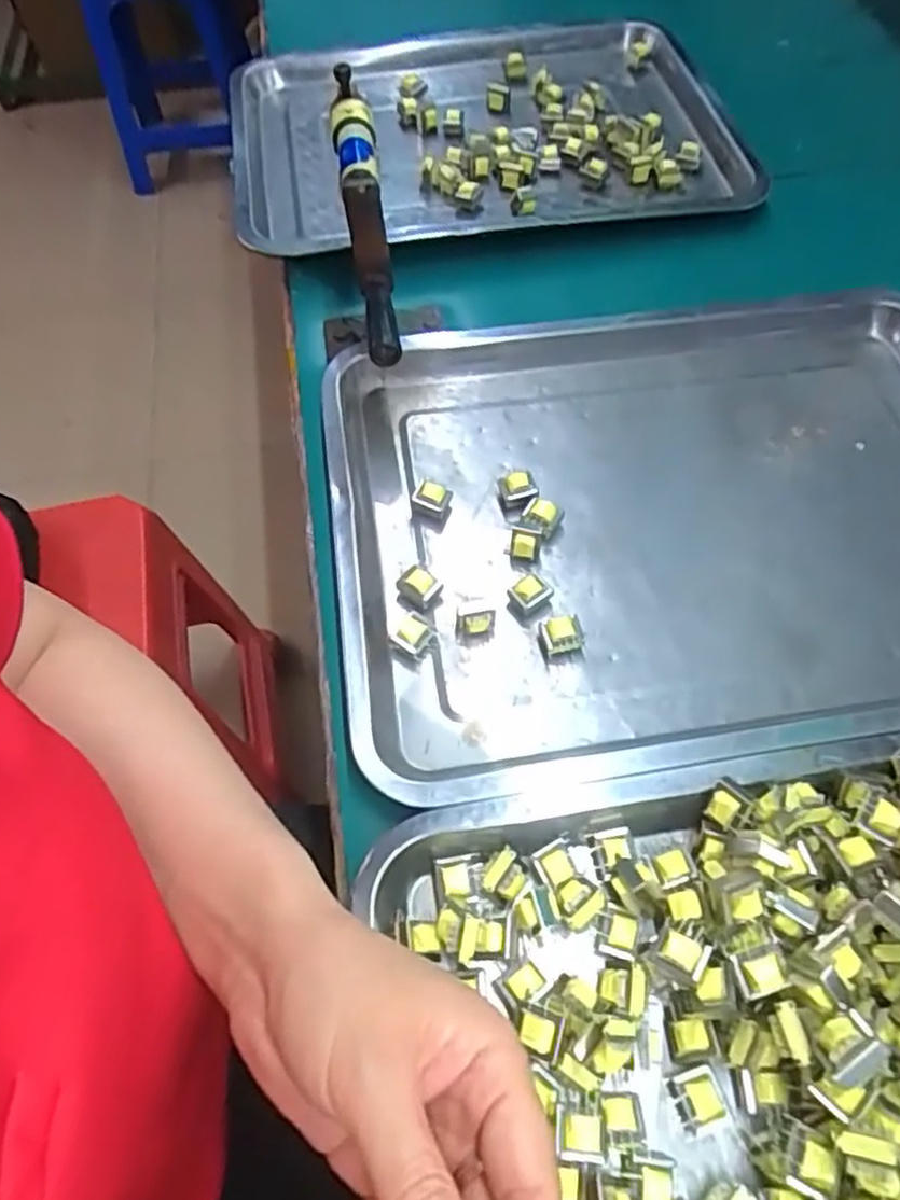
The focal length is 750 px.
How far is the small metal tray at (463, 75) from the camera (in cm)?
61.5
